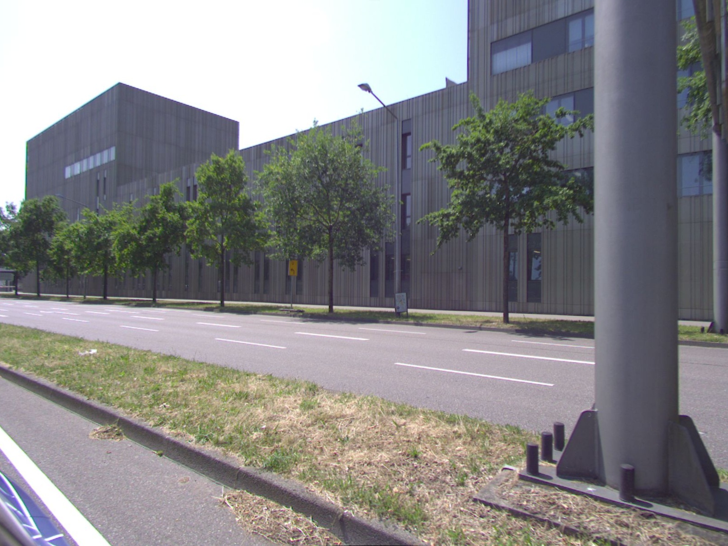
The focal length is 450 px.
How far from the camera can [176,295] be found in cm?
4880

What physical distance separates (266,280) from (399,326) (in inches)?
904

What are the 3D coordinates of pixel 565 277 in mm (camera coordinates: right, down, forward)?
(10329, 221, 22951)

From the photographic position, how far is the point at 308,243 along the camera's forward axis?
24188 mm

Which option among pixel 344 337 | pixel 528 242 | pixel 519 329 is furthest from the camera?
pixel 528 242

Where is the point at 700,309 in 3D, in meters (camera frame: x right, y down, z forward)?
(14.61, 1.52, 19.29)

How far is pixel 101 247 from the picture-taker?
4342cm

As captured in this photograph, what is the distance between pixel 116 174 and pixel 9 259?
62.9 feet

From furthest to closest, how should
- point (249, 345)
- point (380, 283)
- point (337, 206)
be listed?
1. point (380, 283)
2. point (337, 206)
3. point (249, 345)

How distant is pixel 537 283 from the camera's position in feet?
78.4

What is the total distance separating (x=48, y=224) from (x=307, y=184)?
156 ft

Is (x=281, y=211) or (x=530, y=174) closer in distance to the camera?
(x=530, y=174)

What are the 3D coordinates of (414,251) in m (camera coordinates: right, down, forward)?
(3.27, -1.33, 29.10)

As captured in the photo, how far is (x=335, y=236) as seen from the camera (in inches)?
934

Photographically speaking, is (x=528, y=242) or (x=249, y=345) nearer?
(x=249, y=345)

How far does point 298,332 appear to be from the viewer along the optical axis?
1520 centimetres

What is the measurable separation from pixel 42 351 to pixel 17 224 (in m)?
60.0

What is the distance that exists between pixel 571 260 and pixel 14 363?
881 inches

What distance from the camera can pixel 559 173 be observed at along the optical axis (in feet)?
53.7

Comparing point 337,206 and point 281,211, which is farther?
point 337,206

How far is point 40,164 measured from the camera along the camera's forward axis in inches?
3150

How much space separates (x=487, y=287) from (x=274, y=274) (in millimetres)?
19034

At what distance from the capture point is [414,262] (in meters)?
29.1
